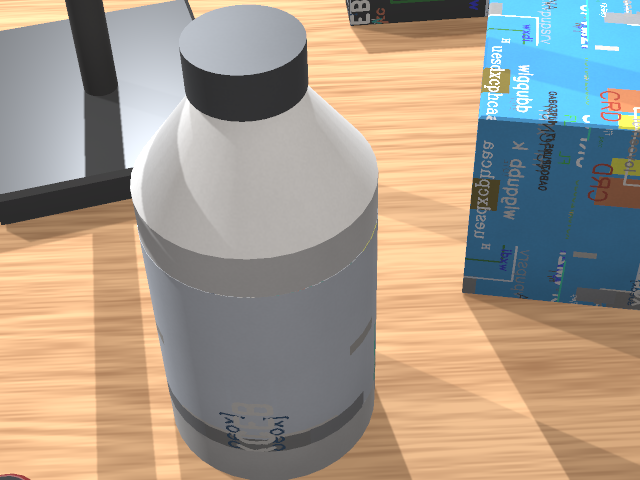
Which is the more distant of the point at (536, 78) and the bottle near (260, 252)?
The point at (536, 78).
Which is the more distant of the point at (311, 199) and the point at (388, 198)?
The point at (388, 198).
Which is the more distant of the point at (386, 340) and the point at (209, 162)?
The point at (386, 340).
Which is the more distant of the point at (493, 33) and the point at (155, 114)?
The point at (155, 114).
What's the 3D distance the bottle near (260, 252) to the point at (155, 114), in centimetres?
Approx. 18.8 cm.
